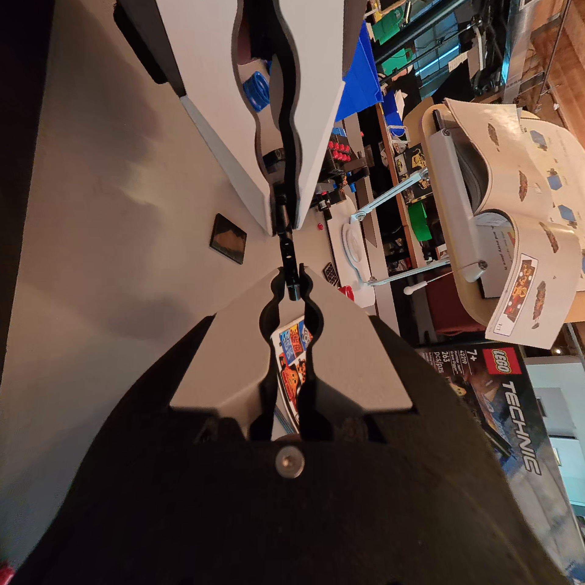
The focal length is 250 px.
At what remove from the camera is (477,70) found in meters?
1.794

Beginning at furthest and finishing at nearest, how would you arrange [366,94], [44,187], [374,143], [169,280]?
1. [374,143]
2. [366,94]
3. [169,280]
4. [44,187]

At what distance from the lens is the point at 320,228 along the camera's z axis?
360 mm

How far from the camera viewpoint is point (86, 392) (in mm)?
113

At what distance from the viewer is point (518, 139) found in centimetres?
35.2

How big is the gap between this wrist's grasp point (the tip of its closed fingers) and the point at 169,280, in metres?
0.079

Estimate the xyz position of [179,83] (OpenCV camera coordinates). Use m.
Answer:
(-0.039, -0.071, 0.083)

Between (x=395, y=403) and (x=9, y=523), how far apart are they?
141 millimetres

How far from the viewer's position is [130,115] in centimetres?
15.8

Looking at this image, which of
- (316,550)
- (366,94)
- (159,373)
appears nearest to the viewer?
(316,550)

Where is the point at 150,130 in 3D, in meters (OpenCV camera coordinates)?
(-0.097, -0.111, 0.168)

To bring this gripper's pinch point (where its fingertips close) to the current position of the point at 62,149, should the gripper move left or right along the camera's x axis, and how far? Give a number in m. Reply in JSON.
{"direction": "left", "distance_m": 0.117}

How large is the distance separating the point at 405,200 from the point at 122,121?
2074 mm

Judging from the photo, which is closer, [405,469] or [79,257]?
[405,469]

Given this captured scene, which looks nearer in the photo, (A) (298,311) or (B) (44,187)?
(B) (44,187)

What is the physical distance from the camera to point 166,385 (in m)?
0.068

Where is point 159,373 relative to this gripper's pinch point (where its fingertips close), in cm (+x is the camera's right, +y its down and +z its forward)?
(-3.9, 3.8, -8.1)

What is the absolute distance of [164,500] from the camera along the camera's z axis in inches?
1.74

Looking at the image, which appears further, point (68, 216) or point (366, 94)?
point (366, 94)

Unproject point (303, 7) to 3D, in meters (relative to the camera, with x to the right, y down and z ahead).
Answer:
(0.004, -0.097, 0.083)

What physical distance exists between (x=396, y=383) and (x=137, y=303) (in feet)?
0.448

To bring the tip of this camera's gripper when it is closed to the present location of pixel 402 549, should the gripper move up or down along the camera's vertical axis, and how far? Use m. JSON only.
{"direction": "down", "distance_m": 0.056}

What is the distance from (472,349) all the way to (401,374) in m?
0.308

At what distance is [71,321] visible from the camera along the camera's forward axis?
0.113 metres

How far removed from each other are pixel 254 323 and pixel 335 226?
350 millimetres

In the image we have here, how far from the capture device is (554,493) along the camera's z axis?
24.1cm

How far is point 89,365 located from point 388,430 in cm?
13.1
